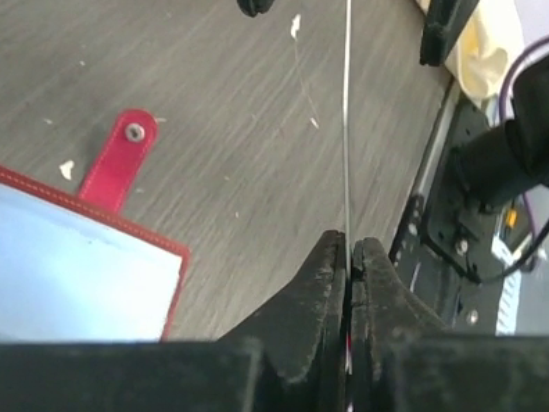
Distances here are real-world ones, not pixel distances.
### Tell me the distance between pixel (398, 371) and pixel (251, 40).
418 millimeters

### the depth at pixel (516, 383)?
The camera is 32 millimeters from pixel (516, 383).

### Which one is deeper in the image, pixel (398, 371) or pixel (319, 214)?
Probably pixel (319, 214).

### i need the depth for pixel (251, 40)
Its depth is about 432 millimeters.

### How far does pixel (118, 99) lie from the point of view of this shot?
Around 345 millimeters.

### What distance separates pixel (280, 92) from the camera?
About 428 millimeters from the camera.

